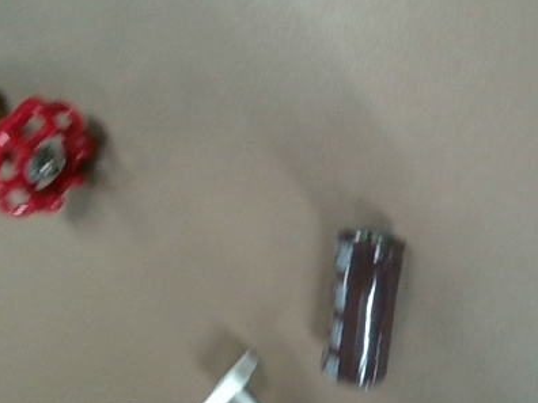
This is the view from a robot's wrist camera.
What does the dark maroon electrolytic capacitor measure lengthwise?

6.5 cm

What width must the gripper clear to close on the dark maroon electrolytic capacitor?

2.7 cm

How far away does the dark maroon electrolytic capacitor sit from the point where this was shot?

21.4 cm

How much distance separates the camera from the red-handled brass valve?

20.1 cm

